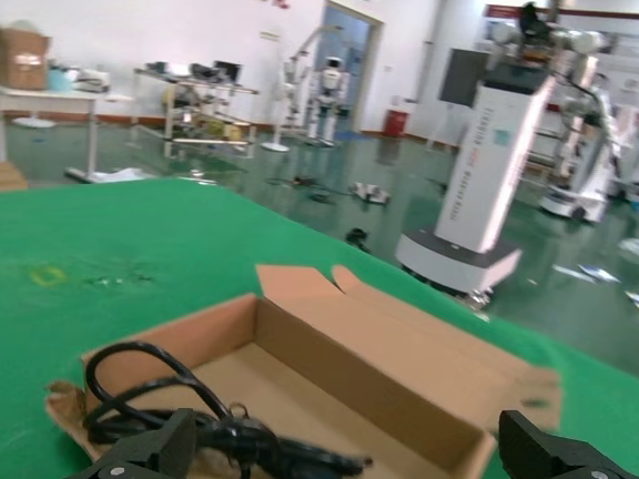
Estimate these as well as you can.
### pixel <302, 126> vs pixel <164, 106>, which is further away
pixel <302, 126>

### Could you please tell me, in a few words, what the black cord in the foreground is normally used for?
Carrying power or signals

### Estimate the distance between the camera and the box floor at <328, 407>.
0.38m

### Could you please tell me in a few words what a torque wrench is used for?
Tightening bolts to a set torque

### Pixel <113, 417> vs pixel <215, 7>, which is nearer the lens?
pixel <113, 417>

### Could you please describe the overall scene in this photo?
An open cardboard box holding a bundle of black cable sits on a bright green surface, with dark gripper fingers at the bottom edge. Behind it is a lab-like room with a shiny green floor, several robots and tables with equipment. White walls and an open doorway are visible at the back.

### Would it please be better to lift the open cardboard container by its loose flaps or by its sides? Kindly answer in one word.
Sides

